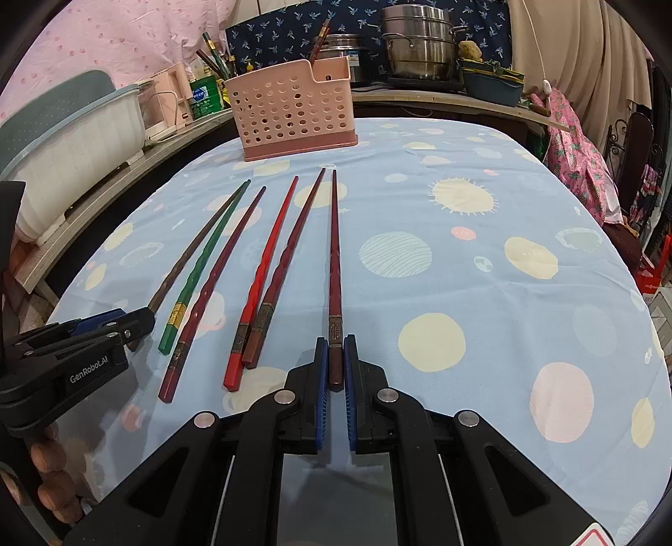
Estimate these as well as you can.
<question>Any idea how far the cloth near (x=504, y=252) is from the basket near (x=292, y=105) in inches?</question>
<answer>About 13.0 inches</answer>
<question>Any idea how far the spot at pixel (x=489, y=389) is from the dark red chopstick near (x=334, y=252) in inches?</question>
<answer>About 5.1 inches</answer>
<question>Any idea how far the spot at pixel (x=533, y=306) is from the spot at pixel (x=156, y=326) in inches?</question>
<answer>About 10.1 inches</answer>
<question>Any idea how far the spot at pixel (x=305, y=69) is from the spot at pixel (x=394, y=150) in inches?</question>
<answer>About 6.8 inches</answer>
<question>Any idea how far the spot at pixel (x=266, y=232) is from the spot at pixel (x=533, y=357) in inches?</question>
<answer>About 8.5 inches</answer>
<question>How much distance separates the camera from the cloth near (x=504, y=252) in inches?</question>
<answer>About 6.3 inches</answer>
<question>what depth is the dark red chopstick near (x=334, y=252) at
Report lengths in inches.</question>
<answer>About 7.1 inches</answer>
